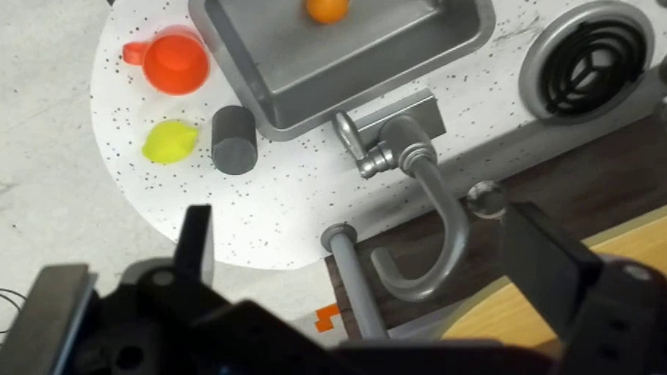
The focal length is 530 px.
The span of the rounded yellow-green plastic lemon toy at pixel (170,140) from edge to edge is 1.8 inches.
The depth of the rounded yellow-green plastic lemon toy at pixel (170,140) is 20.6 inches.
